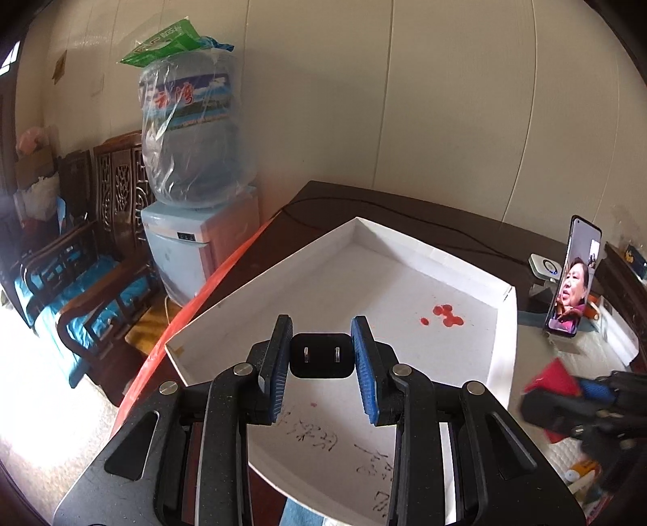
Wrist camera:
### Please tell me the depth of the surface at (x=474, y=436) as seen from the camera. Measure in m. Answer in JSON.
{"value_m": 0.044}

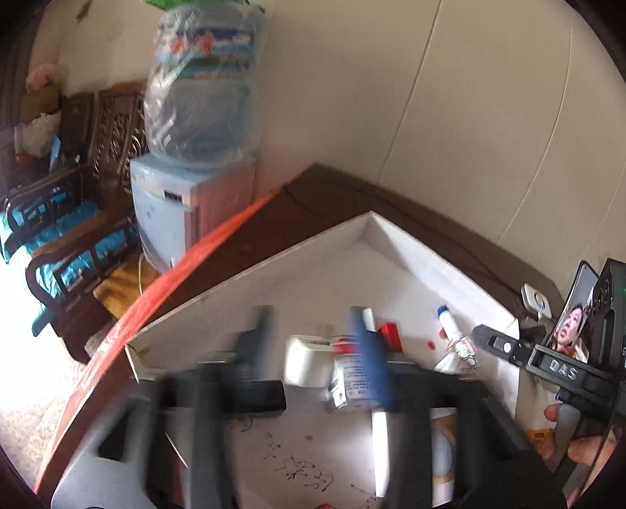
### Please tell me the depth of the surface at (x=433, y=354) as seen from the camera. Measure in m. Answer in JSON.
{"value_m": 0.198}

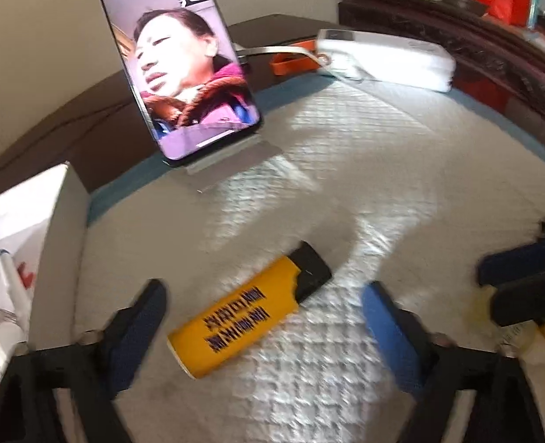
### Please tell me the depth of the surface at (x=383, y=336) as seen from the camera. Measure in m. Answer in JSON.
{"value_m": 0.084}

